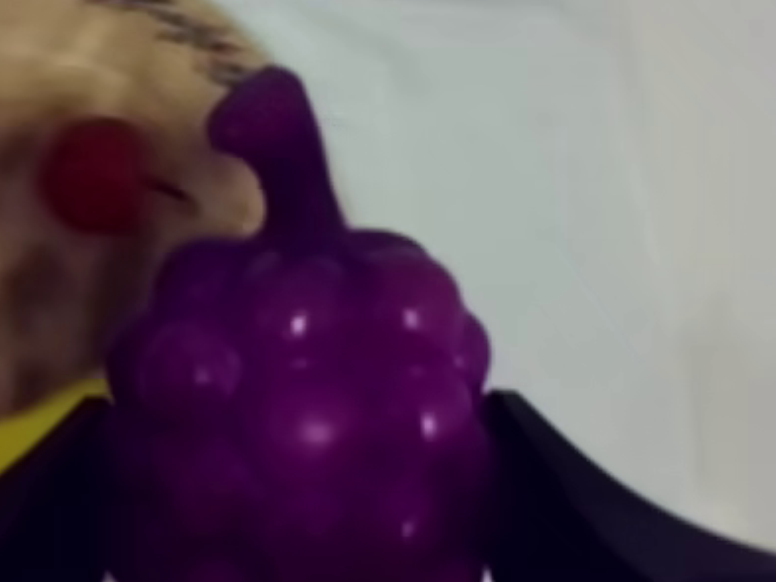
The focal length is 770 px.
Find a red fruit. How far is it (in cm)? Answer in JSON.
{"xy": [91, 170], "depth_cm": 29.7}
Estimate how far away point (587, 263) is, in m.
0.459
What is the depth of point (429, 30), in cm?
43.0
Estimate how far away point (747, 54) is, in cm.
43.4
